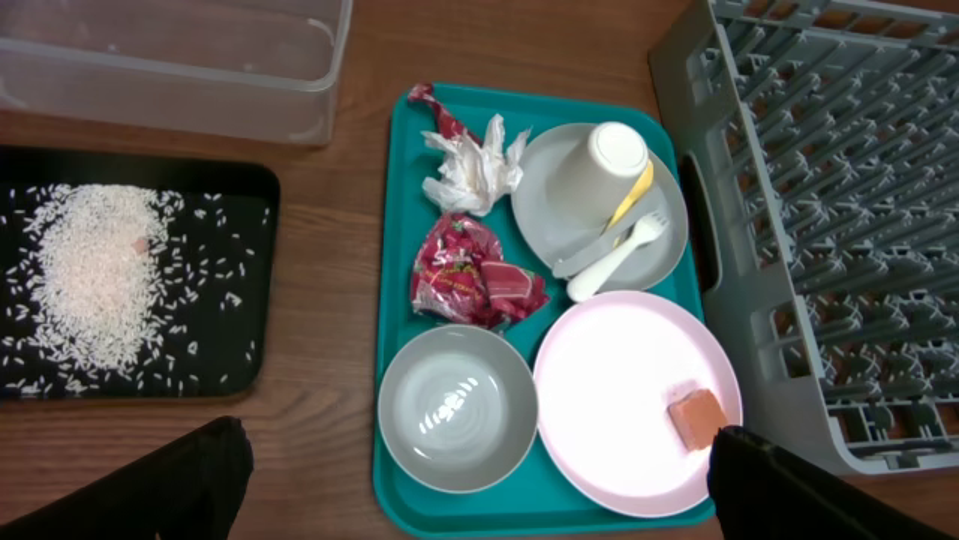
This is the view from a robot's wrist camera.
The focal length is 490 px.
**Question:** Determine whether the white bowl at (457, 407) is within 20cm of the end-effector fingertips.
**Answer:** No.

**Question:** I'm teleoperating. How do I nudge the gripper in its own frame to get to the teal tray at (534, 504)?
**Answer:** Right by 4.3cm, down by 26.6cm and forward by 19.6cm.

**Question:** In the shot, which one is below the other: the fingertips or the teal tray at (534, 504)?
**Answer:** The teal tray at (534, 504).

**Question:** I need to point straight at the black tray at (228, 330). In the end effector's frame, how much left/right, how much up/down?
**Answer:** Left by 19.9cm and down by 13.8cm.

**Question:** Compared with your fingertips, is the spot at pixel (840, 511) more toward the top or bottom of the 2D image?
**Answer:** Bottom.

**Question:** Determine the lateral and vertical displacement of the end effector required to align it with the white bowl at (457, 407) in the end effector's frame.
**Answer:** Left by 1.9cm and down by 19.9cm.

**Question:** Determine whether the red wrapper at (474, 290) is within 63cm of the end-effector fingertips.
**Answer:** Yes.

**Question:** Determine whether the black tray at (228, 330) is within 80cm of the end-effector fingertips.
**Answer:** Yes.

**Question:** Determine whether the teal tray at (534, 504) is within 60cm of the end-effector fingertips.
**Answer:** Yes.

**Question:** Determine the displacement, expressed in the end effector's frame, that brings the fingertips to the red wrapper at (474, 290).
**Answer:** Left by 0.6cm, down by 12.4cm and forward by 29.3cm.

